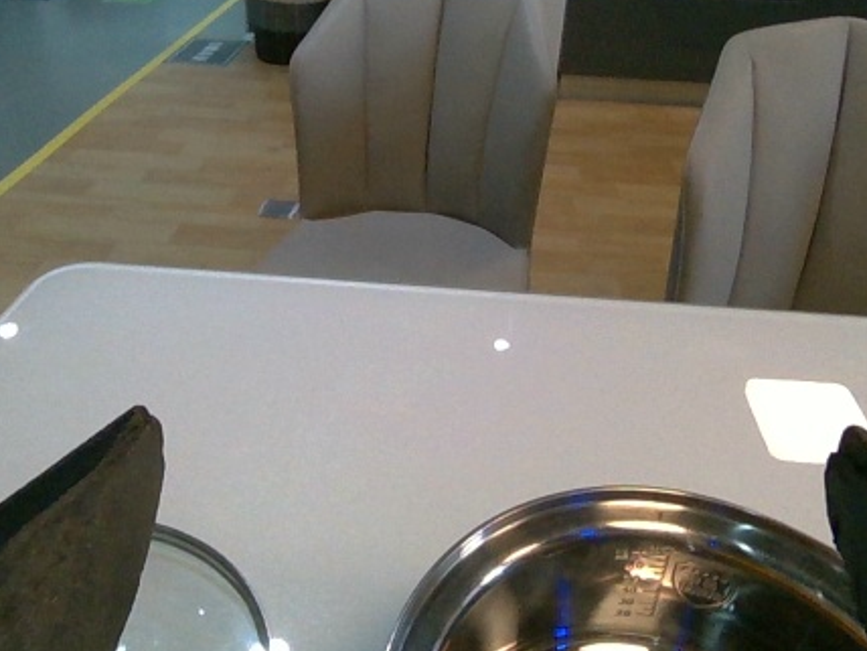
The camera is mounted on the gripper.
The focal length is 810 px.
| fingertips to the pot at pixel (677, 617) along approach axis | 172mm |
| side offset the pot at pixel (677, 617) | Right: 115mm |
| the pot at pixel (677, 617) height off gripper centerline, wrist view | Down: 264mm |
